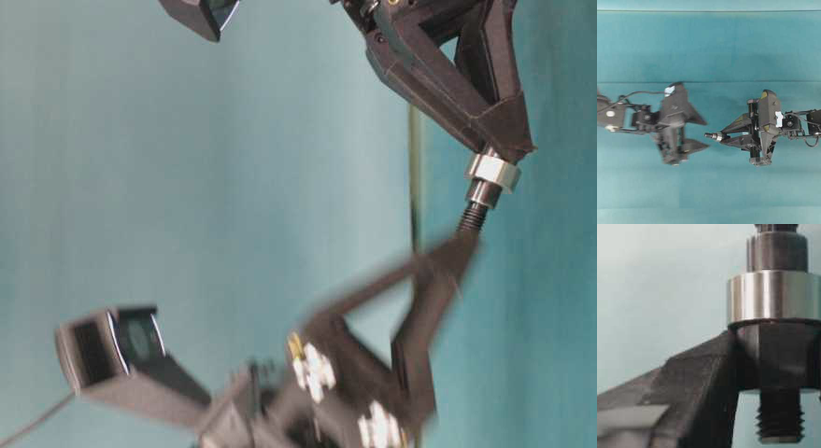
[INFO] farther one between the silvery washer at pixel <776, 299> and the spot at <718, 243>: the spot at <718, 243>
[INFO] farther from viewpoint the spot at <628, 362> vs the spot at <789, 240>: the spot at <628, 362>
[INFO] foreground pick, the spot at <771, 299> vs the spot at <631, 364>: the spot at <771, 299>
